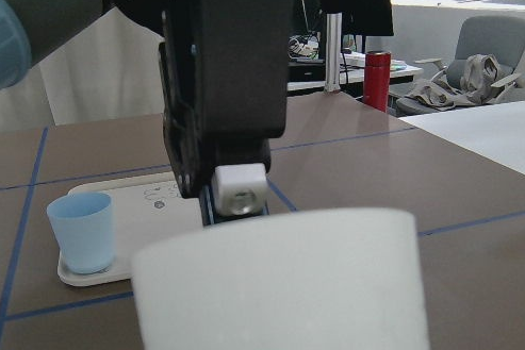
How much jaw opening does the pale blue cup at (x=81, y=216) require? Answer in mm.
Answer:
The pale blue cup at (x=81, y=216) is roughly 66 millimetres across.
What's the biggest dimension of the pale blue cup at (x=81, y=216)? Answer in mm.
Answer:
The physical length of the pale blue cup at (x=81, y=216) comes to roughly 102 millimetres.
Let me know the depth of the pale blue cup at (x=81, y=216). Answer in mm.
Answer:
The pale blue cup at (x=81, y=216) lies at roughly 623 millimetres from the camera.
